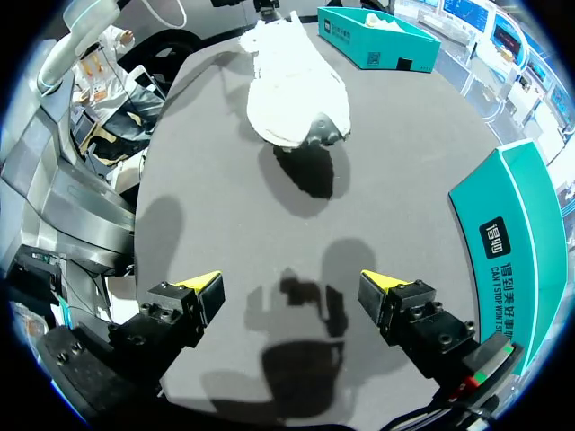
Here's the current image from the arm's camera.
- more distant: the spot at pixel (332,62) or the spot at pixel (256,272): the spot at pixel (332,62)
- the spot at pixel (395,72) depth from viewpoint: 39.6 centimetres
- spatial distance the spot at pixel (332,62) to the spot at pixel (152,80): 203.2 centimetres
- the spot at pixel (375,79) observed depth: 38.3 centimetres
- measured distance the spot at pixel (395,72) to the spot at pixel (136,277): 83.1 centimetres
- camera range to the spot at pixel (152,80): 127.6 centimetres
- the spot at pixel (249,303) to the spot at pixel (375,79) straight line: 56.7 centimetres
